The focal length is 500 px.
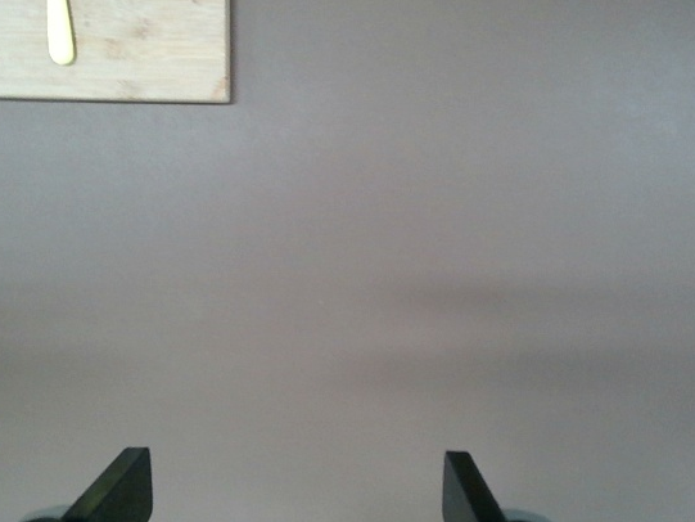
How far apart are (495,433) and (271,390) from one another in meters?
0.260

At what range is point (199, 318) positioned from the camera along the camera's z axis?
0.545 m

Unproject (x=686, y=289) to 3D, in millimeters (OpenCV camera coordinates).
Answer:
(360, 31, 532)

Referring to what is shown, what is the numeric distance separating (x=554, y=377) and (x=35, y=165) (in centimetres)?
60.7

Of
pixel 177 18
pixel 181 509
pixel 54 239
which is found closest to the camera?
pixel 177 18

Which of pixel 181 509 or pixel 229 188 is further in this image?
pixel 181 509

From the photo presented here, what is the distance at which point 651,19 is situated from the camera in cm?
48.8

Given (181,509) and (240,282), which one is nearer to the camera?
(240,282)

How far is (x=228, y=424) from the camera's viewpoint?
0.566m

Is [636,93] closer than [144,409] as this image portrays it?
Yes

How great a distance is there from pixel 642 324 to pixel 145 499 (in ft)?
1.798

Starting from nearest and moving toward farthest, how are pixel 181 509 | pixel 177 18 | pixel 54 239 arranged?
pixel 177 18 → pixel 54 239 → pixel 181 509

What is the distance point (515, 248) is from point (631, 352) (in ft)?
0.579

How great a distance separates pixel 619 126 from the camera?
1.656 ft

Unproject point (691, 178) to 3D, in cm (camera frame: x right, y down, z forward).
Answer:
(35.0, -8.4, 51.2)

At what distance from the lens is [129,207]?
0.525 metres

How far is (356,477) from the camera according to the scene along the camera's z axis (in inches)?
22.64

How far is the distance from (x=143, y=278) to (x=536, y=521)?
53.6cm

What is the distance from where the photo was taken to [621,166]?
51.1 centimetres

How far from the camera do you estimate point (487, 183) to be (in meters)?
0.516

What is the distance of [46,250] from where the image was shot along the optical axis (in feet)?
1.751

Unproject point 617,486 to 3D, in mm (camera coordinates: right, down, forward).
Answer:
(314, 263, 572)

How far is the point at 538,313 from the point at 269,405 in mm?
317
